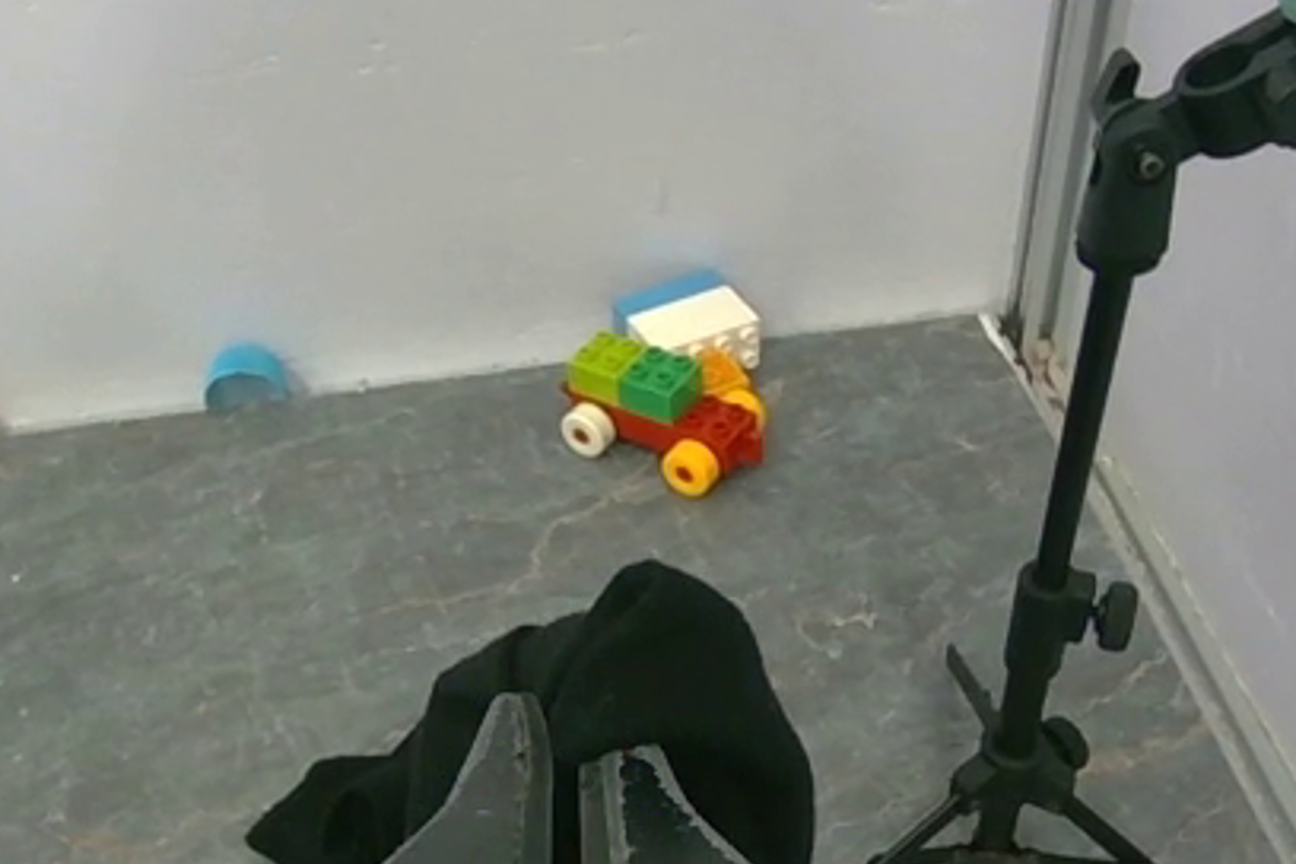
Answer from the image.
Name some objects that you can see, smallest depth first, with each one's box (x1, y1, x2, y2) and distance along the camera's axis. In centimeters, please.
- red yellow toy: [559, 334, 766, 499]; 69.9 cm
- teal cube: [619, 349, 702, 422]; 69.9 cm
- blue white toy block: [626, 286, 759, 368]; 75.2 cm

